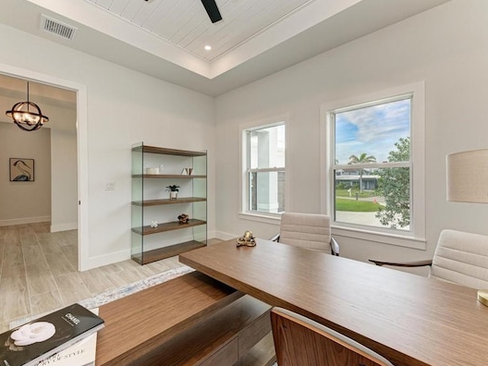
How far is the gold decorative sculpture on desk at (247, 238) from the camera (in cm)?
204.7
